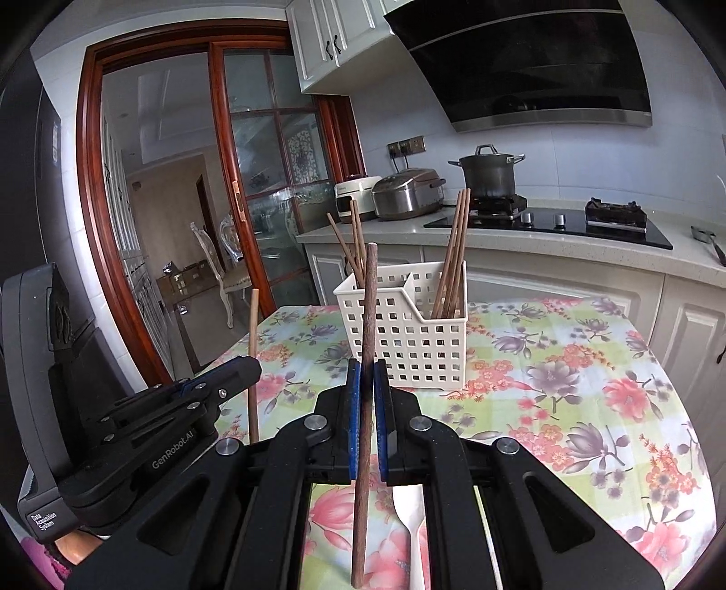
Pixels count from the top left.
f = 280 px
does the white perforated basket at (408, 344) sit further than 10 cm away from the lens
Return a boolean. true
Distance of the floral cloth at (566, 386) from the lens (centimeters)? No need to be exact. Number only. 28
camera to the surface at (473, 187) distance pls
I need it in centimeters. No need to be exact. Number only. 87
What's the as-the-crow-flies distance from the white spoon at (410, 521) to the surface at (221, 196) (centimeters)? No need to be exact. Number only. 517
Straight-line distance, the floral cloth at (566, 386) to the surface at (473, 187) (centimeters)? No need to be exact. Number only. 79
i need the depth for the white spoon at (410, 521)
I need it in centimeters. No need to be exact. Number only. 18
Give an estimate of the distance between the white perforated basket at (408, 344) and the darker chopstick at (370, 309). I need it in centimeters. No need to be exact. Number only. 18
